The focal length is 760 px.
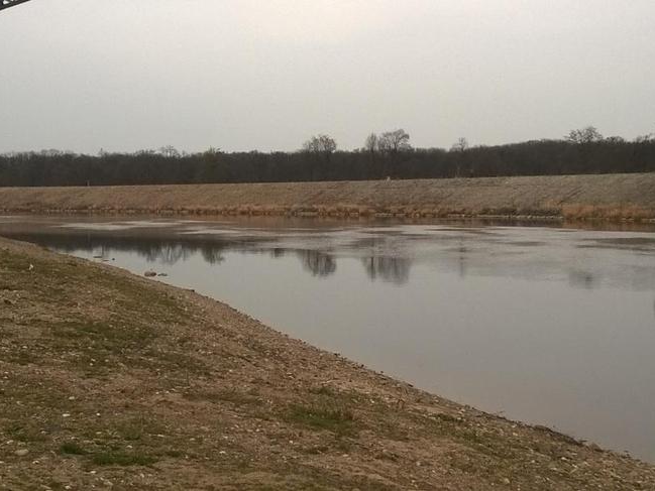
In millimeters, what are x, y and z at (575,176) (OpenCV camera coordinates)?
(24579, -6823, 77638)

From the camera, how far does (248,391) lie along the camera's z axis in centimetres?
1048

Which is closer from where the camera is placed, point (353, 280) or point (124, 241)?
point (353, 280)

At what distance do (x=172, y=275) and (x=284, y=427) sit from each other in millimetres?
22106

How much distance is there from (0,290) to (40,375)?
6.49m

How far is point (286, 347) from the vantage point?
1503 centimetres

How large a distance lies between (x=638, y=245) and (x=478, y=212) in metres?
33.9

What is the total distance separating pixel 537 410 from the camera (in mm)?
12228

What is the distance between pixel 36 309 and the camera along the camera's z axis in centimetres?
1409

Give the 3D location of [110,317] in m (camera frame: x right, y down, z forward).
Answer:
(-4.23, 1.40, 14.55)

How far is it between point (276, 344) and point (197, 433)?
23.5ft

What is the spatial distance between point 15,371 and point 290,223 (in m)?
60.1

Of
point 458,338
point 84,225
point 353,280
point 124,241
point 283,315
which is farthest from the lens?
point 84,225

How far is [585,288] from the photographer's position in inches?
1014

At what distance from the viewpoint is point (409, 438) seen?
30.0ft

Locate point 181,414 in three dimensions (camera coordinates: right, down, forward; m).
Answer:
(-1.69, 1.96, 8.69)

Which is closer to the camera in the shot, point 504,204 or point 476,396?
point 476,396

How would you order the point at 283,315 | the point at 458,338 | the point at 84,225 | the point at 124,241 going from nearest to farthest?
the point at 458,338
the point at 283,315
the point at 124,241
the point at 84,225

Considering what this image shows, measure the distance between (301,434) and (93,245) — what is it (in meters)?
38.8

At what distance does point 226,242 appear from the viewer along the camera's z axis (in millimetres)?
46909

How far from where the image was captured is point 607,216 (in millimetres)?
64540

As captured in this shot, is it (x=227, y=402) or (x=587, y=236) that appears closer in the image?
(x=227, y=402)

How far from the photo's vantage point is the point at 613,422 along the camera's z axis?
1169 cm
